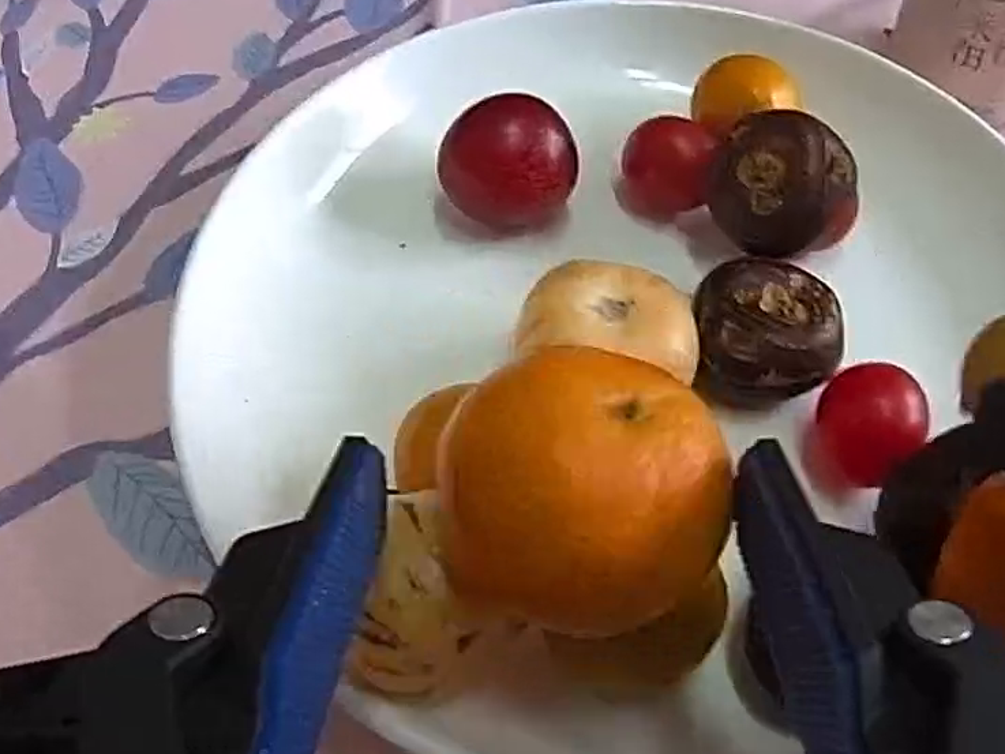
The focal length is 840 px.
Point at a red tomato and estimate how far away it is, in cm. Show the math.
Position in the image: (506, 164)
Opposite edges: (461, 114), (558, 211)
Size in pixels = √((558 − 461)² + (211 − 114)²) = 137 px
True size ≈ 3.8 cm
Depth = focal length × true size / size in pixels = 840 × 3.8 / 137 = 23.3 cm
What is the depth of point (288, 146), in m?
0.234
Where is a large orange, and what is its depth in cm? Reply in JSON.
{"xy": [582, 472], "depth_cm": 10.8}
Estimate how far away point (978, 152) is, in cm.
25.1
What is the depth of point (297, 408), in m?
0.199
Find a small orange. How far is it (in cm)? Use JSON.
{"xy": [998, 563], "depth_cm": 12.4}
